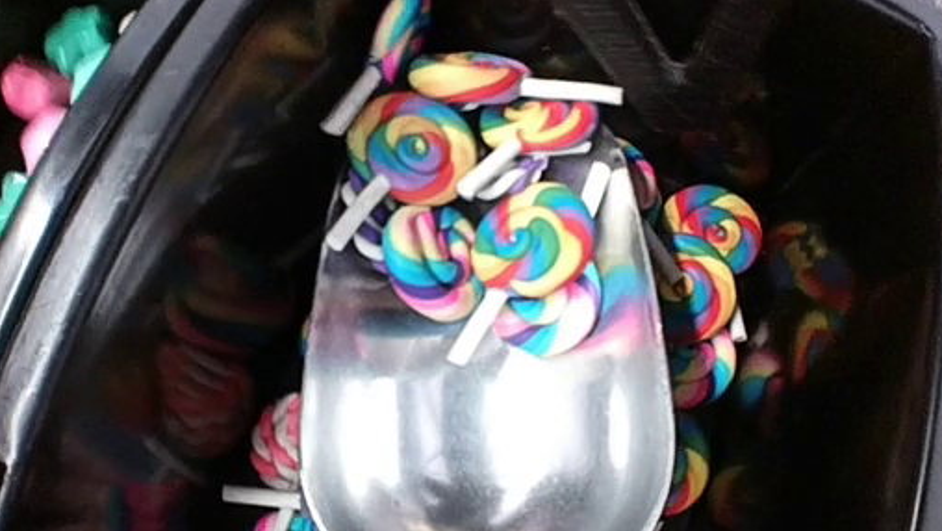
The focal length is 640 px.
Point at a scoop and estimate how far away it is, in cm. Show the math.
Location: (488, 491)
Edge pixels: (306, 504), (672, 423)
Size in pixels = sqrt((672 - 306)^2 + (504 - 423)^2) = 375 px
Physical size ≈ 5.6 cm
Distance from the camera = focal length * physical size / size in pixels = 640 * 5.6 / 375 = 9.6 cm
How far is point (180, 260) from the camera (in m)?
0.085
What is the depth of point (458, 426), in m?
0.108
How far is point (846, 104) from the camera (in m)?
0.107
